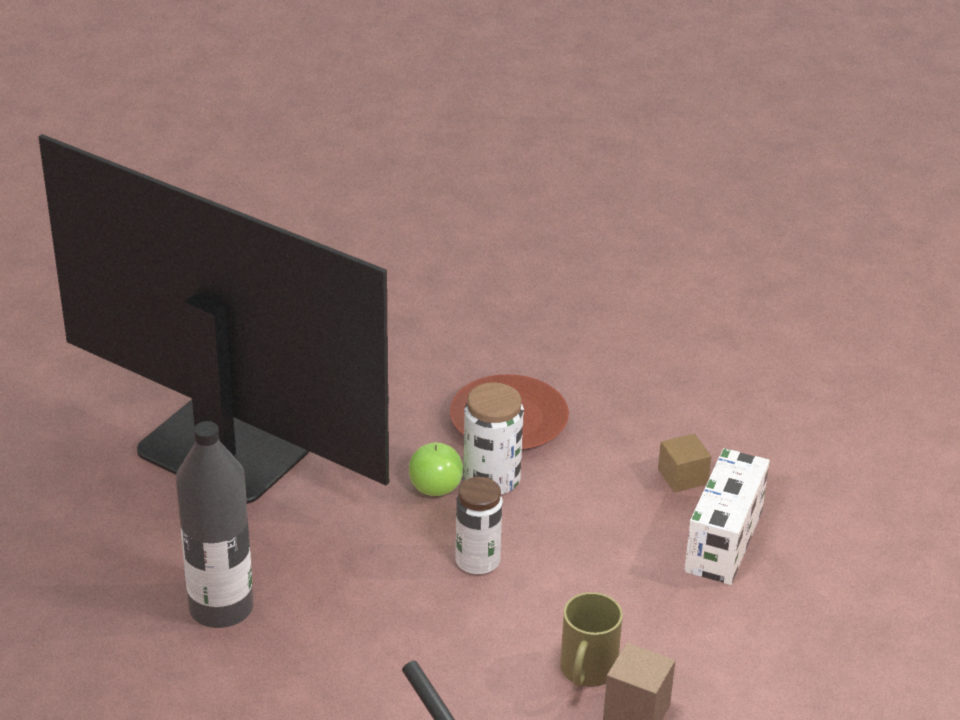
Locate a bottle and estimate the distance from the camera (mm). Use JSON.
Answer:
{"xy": [214, 532], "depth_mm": 2495}

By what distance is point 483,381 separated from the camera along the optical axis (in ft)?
9.88

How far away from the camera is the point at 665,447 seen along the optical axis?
9.288 ft

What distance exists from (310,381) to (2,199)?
39.09 inches

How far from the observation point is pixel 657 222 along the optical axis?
11.147 ft

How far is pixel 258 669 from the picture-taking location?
2.54 meters

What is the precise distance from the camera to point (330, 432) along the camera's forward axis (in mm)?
2723

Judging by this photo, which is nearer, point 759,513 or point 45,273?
point 759,513

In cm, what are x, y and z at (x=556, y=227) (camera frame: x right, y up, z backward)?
(13.3, 23.1, -337.8)

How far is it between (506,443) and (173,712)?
61.0 cm

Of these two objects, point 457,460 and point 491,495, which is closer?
point 491,495

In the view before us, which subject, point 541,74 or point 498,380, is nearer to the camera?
point 498,380

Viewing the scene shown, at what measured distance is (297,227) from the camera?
11.030ft

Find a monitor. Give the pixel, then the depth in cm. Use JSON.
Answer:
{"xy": [222, 319], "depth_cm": 270.9}

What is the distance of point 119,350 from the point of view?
2.90 meters

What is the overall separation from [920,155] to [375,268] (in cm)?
147.2

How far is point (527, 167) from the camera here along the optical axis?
3.53 m

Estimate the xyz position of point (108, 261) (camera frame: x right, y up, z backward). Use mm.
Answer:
(-536, 142, -2800)

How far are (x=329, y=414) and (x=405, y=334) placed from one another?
1.465ft
